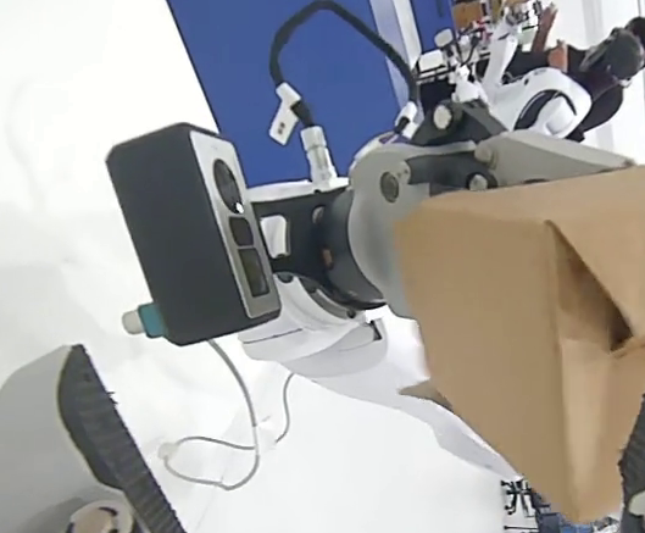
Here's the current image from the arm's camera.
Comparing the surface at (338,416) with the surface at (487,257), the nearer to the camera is the surface at (487,257).
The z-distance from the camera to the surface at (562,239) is 12.5 cm.
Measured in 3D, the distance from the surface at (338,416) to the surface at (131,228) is 284.9 cm.
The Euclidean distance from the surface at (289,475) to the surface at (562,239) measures 243.9 cm.
